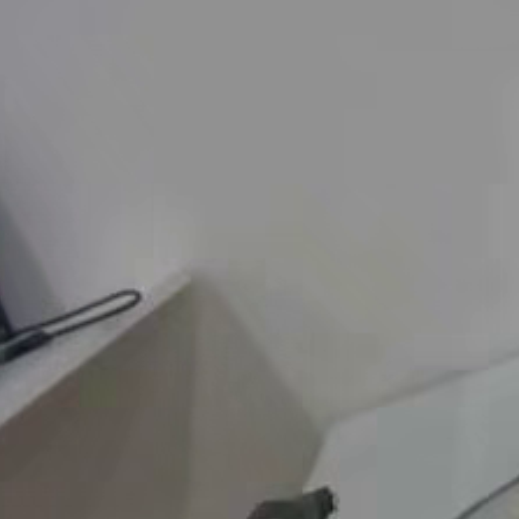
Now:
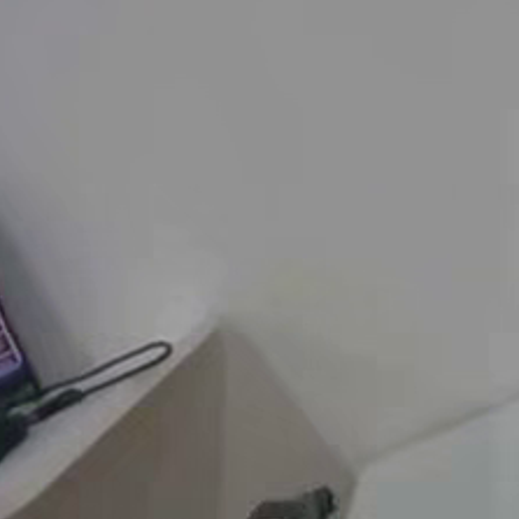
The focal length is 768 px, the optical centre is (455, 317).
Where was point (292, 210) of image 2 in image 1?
[269, 167]
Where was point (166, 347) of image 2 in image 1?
[136, 295]
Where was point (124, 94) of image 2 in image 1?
[106, 41]
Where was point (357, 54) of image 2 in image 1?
[340, 13]
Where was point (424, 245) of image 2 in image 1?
[399, 208]
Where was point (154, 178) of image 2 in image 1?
[133, 127]
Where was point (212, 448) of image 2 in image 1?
[182, 400]
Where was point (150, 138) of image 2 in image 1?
[130, 87]
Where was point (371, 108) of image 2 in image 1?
[351, 68]
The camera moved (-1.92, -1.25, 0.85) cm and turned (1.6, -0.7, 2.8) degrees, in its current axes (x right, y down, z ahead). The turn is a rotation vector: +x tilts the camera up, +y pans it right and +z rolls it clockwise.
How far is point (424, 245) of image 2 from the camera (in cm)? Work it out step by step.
In image 1: (399, 208)
Lens distortion: small
Without the rotation = (399, 208) rotated by (-1.6, 0.7, -2.8) degrees = (404, 232)
Shift in x = 404 - 424 = -20 px
Pixels from centre = 404 - 455 = -51 px
Depth = (focal length * move right - pixels from centre * move ahead) / shift = (768 * (-1.92) - (-51) * 0.85) / (-20) = (-1474.56 - (-43.35)) / (-20) = -1431.21 / (-20) = 71.6 cm
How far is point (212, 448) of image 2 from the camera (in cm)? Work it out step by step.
In image 1: (182, 400)
Lens distortion: small
Without the rotation = (182, 400) rotated by (-1.6, 0.7, -2.8) degrees = (196, 434)
Shift in x = 196 - 212 = -16 px
Pixels from centre = 196 - 455 = -259 px
Depth = (focal length * move right - pixels from centre * move ahead) / shift = (768 * (-1.92) - (-259) * 0.85) / (-16) = (-1474.56 - (-220.15)) / (-16) = -1254.41 / (-16) = 78.4 cm
